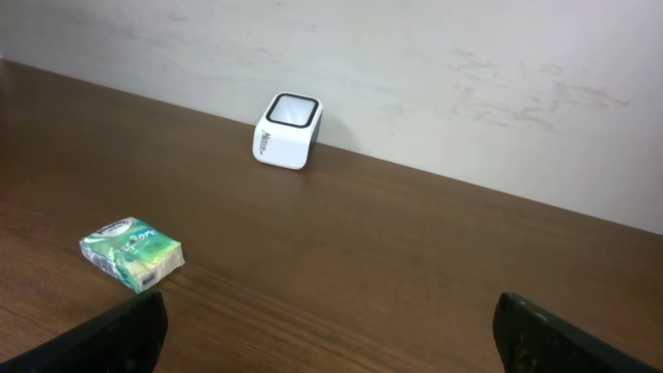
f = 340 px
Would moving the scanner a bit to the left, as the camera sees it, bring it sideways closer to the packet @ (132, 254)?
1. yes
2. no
1
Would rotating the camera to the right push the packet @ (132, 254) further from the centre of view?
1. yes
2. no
1
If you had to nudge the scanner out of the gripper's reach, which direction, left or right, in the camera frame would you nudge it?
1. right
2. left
2
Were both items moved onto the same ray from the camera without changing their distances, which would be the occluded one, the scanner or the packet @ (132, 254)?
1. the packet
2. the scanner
2
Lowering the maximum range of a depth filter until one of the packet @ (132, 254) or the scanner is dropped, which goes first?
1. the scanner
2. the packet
1
